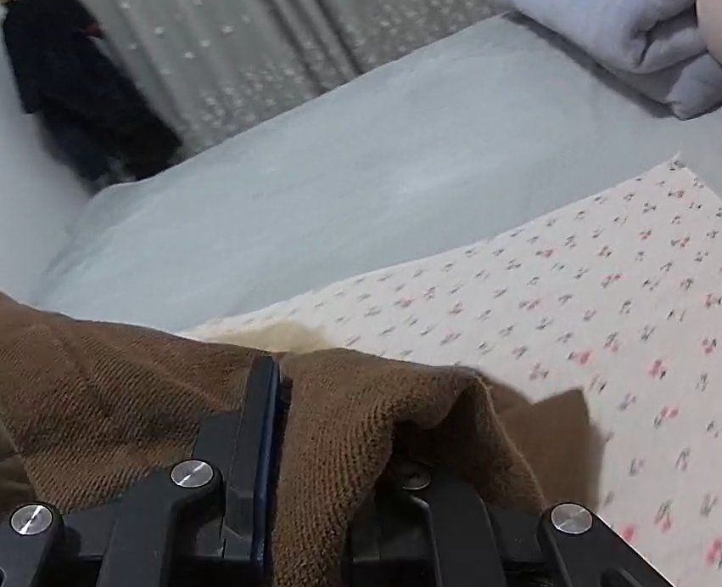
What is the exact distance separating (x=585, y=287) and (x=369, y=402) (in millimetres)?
412

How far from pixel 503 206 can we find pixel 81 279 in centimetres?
98.5

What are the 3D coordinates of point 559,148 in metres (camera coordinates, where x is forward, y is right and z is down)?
(0.647, 0.271, -0.186)

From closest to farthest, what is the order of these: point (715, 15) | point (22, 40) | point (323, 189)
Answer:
1. point (715, 15)
2. point (323, 189)
3. point (22, 40)

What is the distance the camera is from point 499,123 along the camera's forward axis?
0.775 meters

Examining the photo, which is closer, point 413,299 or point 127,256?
point 413,299

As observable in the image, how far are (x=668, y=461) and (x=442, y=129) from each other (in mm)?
686

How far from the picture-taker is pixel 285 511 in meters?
0.082

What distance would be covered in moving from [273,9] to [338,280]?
5.977 feet

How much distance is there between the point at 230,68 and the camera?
214.0 centimetres

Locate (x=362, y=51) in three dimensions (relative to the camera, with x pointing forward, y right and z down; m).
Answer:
(2.076, 0.024, -1.033)

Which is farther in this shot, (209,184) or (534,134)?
(209,184)

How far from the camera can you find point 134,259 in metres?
1.039

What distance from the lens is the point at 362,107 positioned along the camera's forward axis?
3.742 feet

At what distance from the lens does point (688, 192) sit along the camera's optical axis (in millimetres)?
461

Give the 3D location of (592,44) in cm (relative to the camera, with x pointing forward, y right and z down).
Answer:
(66.0, 35.7, -35.5)

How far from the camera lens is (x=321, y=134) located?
111.4 cm

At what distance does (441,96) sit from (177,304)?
2.081 feet

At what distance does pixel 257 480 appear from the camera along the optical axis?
0.084m

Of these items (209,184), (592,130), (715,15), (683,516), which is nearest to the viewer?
(683,516)

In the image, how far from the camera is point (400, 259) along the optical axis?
625 millimetres

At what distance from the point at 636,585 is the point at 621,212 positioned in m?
0.512

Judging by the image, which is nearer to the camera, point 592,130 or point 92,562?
point 92,562
